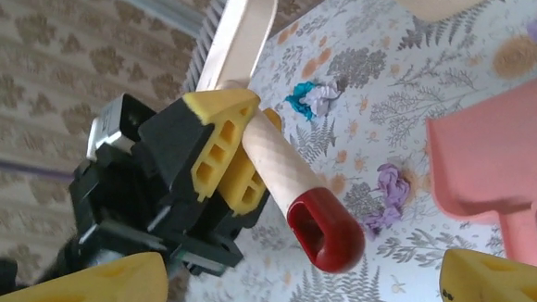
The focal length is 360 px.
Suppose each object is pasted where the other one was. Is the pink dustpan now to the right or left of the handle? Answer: left
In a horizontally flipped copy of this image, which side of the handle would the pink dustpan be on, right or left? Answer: left
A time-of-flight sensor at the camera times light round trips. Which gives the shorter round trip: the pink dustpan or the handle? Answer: the handle
